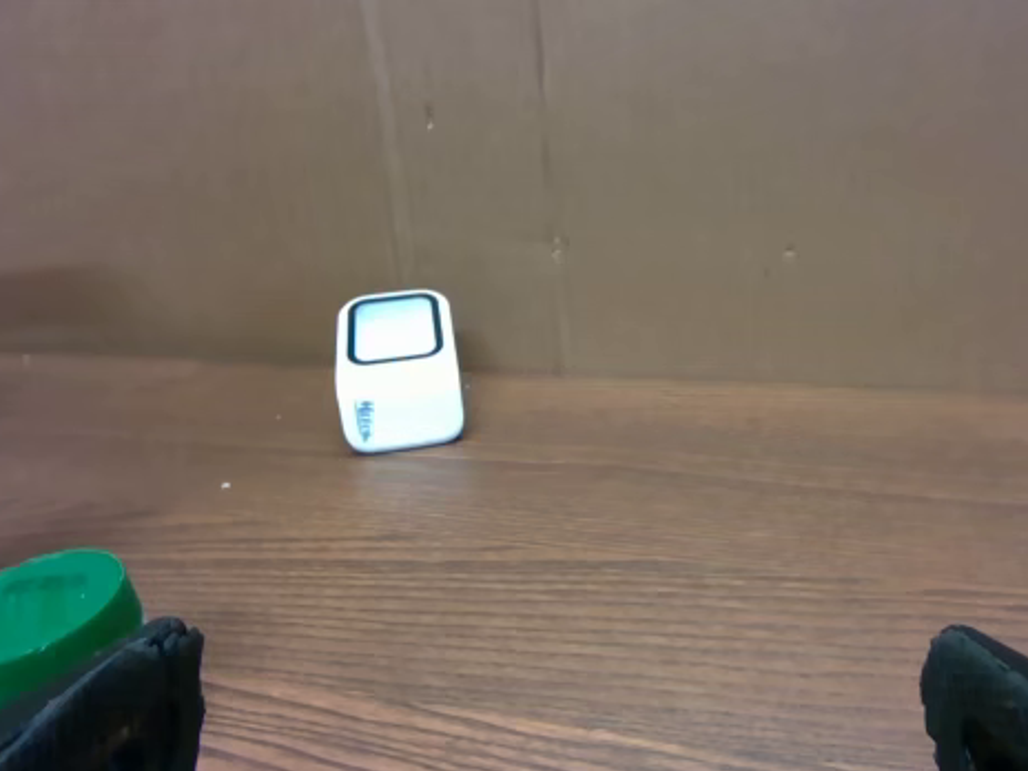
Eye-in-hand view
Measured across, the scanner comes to 90mm.
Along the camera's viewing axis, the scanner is 528mm out.
